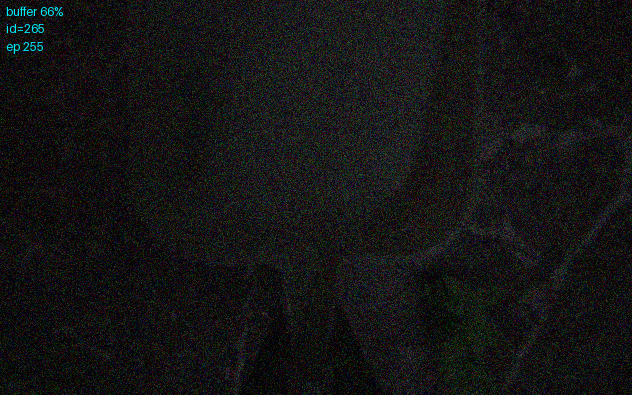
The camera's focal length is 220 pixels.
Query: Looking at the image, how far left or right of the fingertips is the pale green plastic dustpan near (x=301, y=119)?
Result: left by 2 millimetres
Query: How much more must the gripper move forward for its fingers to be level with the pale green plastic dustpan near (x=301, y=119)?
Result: approx. 40 millimetres
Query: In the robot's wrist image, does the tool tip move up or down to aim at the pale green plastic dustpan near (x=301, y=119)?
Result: up
